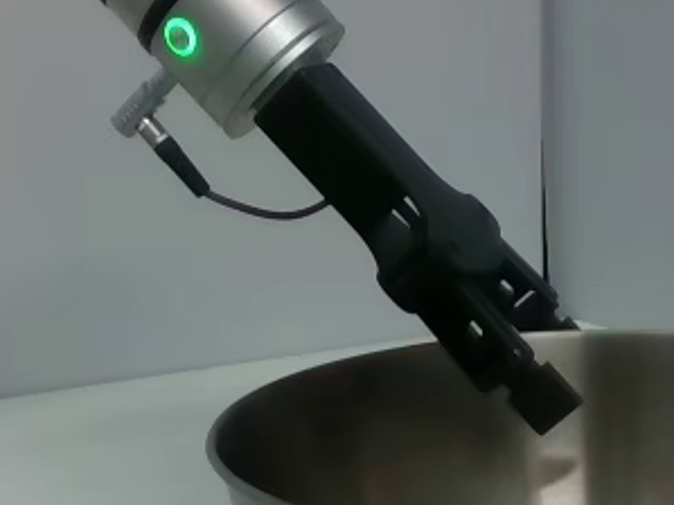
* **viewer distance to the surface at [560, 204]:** 37.7 in
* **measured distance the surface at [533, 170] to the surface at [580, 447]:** 17.8 in
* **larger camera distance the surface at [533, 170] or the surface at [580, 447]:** the surface at [533, 170]
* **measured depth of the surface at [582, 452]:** 20.2 in
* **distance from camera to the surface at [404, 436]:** 20.0 in
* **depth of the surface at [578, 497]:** 20.1 in
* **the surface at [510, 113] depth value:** 36.6 in
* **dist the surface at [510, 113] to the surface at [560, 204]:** 3.0 in
